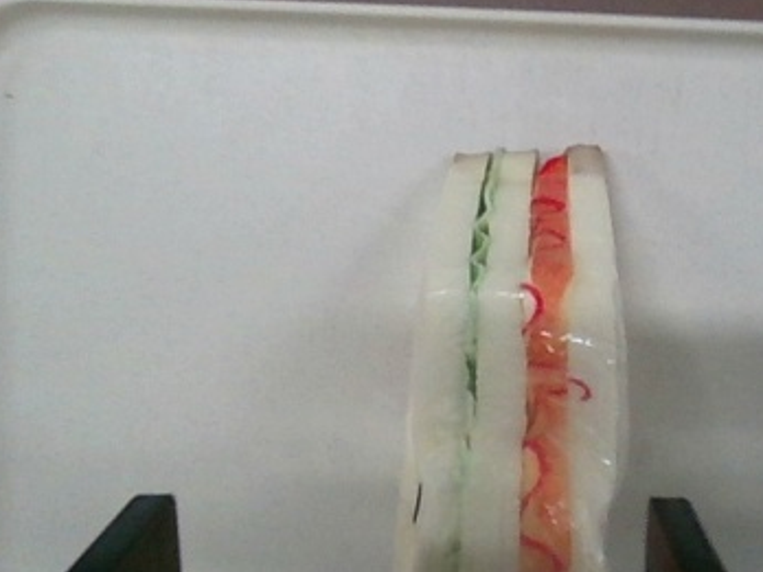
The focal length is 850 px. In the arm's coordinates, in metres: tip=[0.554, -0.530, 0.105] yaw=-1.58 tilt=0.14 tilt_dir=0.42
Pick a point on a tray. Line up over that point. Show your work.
Tray: pixel (169, 253)
Where the gripper would land: (428, 485)
Error right in the picture ≈ -0.091 m
Error up in the picture ≈ 0.044 m
Picture right, in the arm's axes = (cos(yaw), sin(yaw)) = (cos(-1.58), sin(-1.58)) = (-0.009, -1.000)
Picture up, in the arm's axes = (-sin(yaw), cos(yaw)) = (1.000, -0.009)
Move = error right * picture right + error up * picture up = -0.091 * (-0.009, -1.000) + 0.044 * (1.000, -0.009) = (0.045, 0.091) m
New position = tip + move = (0.554, -0.530) + (0.045, 0.091) = (0.599, -0.439) m
Length of the move = sqrt(0.045^2 + 0.091^2) = 0.102 m
Lined up before moving (within 0.02 m)? 0.102 >= 0.02, so no
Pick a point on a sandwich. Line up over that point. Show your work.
Sandwich: pixel (509, 428)
Where the gripper would land: (428, 485)
Error right in the picture ≈ 0.018 m
Error up in the picture ≈ 0.010 m
Picture right, in the arm's axes = (cos(yaw), sin(yaw)) = (cos(-1.58), sin(-1.58)) = (-0.009, -1.000)
Picture up, in the arm's axes = (-sin(yaw), cos(yaw)) = (1.000, -0.009)
Move = error right * picture right + error up * picture up = 0.018 * (-0.009, -1.000) + 0.010 * (1.000, -0.009) = (0.010, -0.018) m
New position = tip + move = (0.554, -0.530) + (0.010, -0.018) = (0.564, -0.548) m
Length of the move = sqrt(0.010^2 + (-0.018)^2) = 0.021 m
Lined up before moving (within 0.02 m)? 0.021 >= 0.02, so no
